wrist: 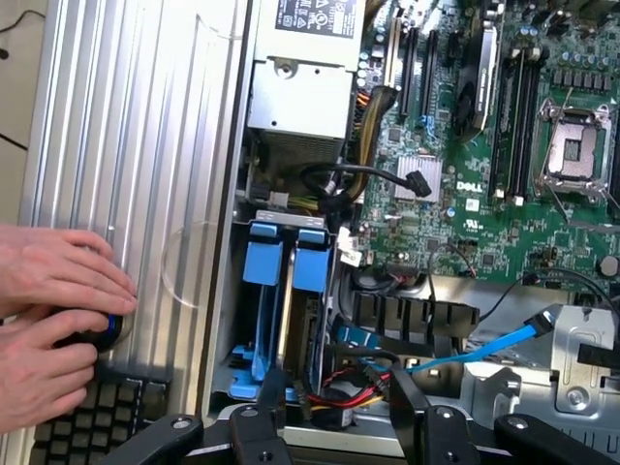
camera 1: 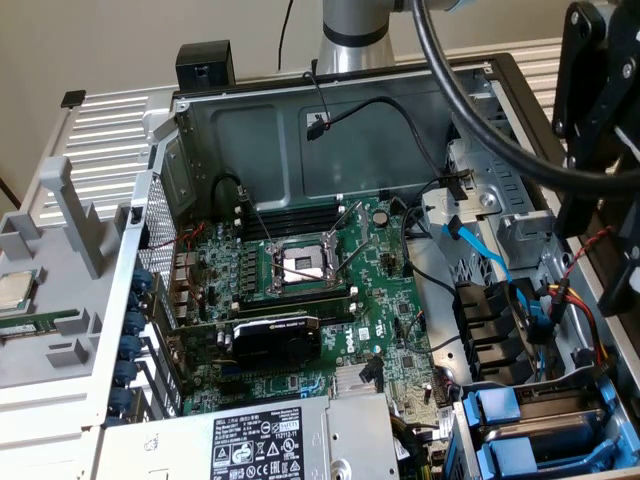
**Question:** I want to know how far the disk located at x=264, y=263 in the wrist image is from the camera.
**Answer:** Approximately 25.0 cm.

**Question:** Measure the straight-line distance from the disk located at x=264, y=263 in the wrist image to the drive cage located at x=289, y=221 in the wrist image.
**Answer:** Approximately 3.2 cm.

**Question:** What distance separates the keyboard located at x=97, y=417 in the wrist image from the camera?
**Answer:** Approximately 37.6 cm.

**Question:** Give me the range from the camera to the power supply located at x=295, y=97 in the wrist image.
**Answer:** Approximately 24.3 cm.

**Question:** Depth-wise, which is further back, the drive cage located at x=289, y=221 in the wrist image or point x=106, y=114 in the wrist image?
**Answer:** Point x=106, y=114 in the wrist image.

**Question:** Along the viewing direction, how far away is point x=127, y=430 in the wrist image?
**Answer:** Approximately 37.6 cm.

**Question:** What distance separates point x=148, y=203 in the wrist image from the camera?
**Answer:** Approximately 41.4 cm.

